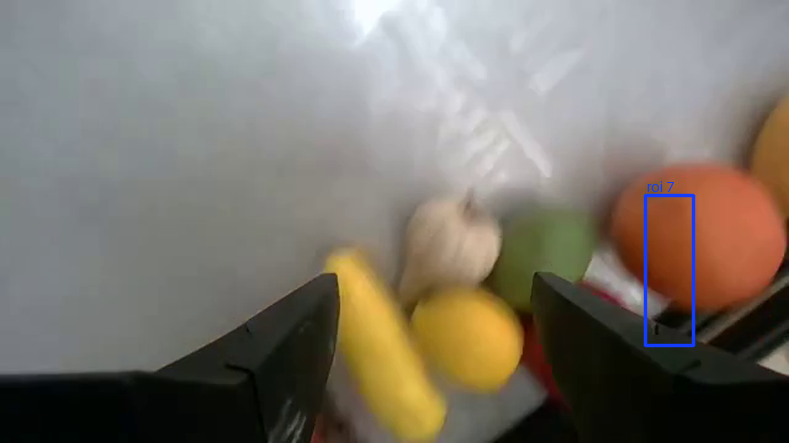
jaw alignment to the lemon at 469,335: 2.5 centimeters to the right / 6.9 centimeters down
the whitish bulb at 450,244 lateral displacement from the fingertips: 1.4 centimeters to the right
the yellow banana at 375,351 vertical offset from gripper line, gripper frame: 8.0 centimeters down
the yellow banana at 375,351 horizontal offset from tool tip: 2.3 centimeters to the left
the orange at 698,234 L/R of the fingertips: right
